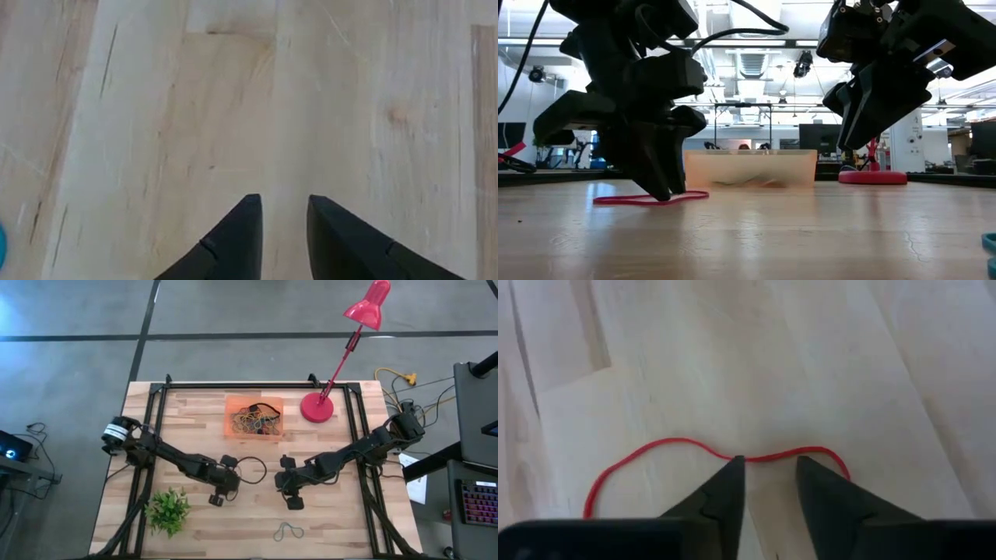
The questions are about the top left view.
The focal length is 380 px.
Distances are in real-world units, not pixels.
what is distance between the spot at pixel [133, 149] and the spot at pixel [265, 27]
0.082 metres.
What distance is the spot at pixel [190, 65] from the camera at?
0.177 metres.
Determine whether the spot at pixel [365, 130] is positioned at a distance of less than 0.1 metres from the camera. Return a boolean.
False
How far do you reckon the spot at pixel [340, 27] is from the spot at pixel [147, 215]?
0.121 metres.
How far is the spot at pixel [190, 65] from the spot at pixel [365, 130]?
0.084 metres.
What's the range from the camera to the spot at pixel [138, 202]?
0.163 metres.
